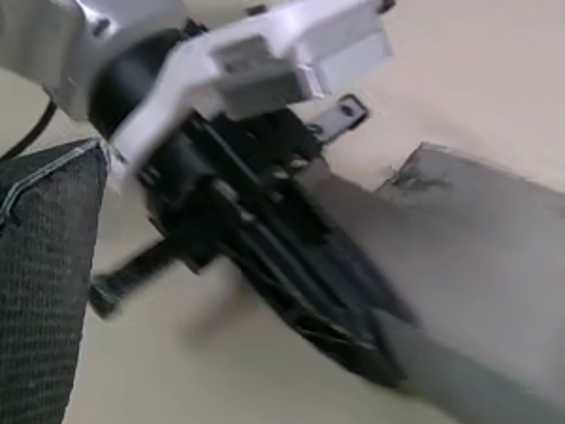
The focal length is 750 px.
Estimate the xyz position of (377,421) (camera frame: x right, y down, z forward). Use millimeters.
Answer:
(30, 66, 246)

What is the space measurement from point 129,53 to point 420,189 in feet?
0.505

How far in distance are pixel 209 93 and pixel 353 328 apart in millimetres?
90

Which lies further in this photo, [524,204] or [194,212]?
[524,204]

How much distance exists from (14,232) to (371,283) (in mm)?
190

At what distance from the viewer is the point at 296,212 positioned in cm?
24.7

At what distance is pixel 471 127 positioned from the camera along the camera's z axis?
0.388m

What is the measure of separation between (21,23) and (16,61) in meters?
0.017

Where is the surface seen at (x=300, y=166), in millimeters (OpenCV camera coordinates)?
(6, -15, 250)

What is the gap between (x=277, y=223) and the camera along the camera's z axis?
0.791 ft

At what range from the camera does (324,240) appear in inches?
9.83

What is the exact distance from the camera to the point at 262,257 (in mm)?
241

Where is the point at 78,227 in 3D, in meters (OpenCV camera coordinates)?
(-0.025, 0.002, 0.092)

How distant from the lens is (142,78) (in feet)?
0.795

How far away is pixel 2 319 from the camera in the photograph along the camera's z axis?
0.233ft

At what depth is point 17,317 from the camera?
7.4 centimetres

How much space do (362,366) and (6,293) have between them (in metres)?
0.196

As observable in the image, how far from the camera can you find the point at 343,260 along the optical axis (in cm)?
25.1

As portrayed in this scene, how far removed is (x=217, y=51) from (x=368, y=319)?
100 mm
